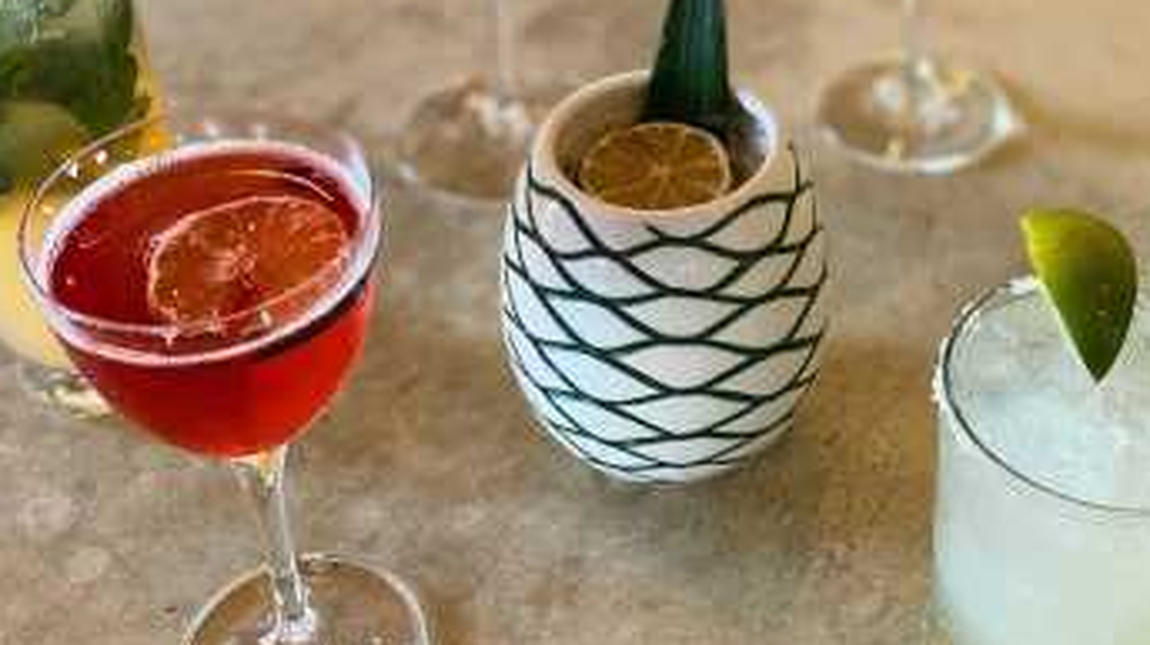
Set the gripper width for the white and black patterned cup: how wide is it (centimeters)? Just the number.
8.4

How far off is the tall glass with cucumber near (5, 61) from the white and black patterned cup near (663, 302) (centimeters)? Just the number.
19.5

